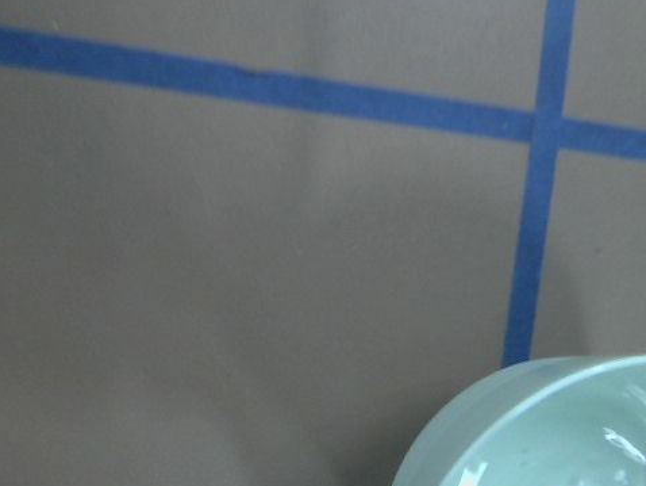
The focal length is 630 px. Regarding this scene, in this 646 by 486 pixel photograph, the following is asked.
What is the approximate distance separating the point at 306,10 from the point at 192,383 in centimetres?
11.4

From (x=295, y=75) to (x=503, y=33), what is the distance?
0.219 ft

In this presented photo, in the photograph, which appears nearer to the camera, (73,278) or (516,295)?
(73,278)

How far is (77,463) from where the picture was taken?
0.599 feet

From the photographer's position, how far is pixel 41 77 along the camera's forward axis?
17.3 centimetres

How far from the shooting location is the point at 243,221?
0.607 feet

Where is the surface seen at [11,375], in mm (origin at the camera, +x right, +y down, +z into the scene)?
(-87, 37, 178)

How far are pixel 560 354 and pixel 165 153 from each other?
141 mm

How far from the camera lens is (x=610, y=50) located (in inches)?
7.86

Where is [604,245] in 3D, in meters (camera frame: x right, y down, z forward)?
(0.093, 0.001, 0.205)

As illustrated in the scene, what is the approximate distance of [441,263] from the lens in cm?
19.6

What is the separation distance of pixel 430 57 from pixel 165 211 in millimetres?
91

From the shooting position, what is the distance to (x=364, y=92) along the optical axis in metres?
0.19

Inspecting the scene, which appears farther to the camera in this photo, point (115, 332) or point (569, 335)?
point (569, 335)

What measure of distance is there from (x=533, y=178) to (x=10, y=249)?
0.514 ft

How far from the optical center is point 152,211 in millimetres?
180

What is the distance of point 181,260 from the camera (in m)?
0.18

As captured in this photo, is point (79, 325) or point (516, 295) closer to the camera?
point (79, 325)

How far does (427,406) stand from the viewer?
200mm

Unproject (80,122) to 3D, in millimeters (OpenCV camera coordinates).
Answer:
(-67, -33, 176)

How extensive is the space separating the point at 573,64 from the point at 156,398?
16.5 centimetres
